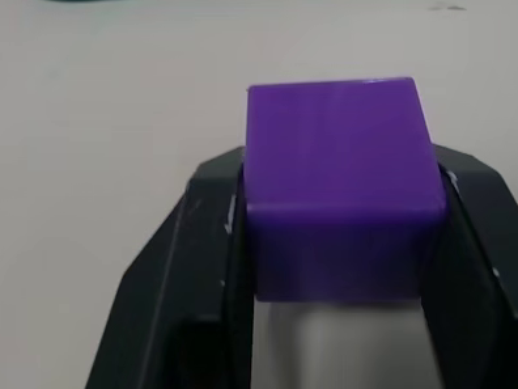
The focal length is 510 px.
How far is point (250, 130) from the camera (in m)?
0.084
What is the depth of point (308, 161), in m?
0.078
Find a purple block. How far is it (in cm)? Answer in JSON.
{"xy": [343, 182], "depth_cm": 7.4}
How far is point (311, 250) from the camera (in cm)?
7.8
